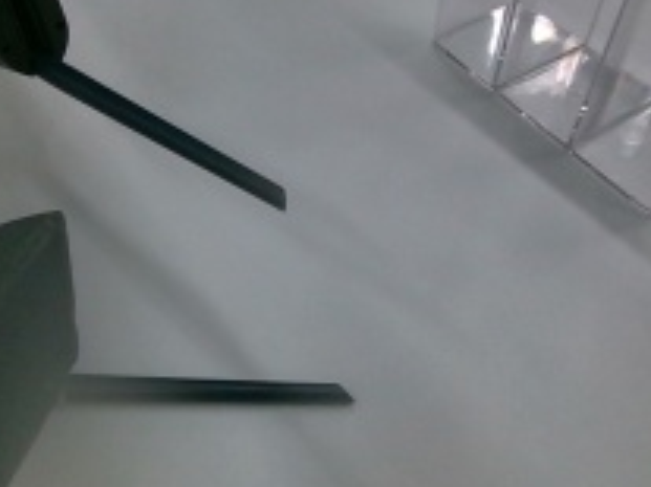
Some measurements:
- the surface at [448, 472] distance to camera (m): 0.188
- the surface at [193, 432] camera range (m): 0.194
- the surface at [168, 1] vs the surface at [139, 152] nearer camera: surface at [139, 152]
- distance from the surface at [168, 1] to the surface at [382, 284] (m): 0.187
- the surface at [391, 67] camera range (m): 0.292
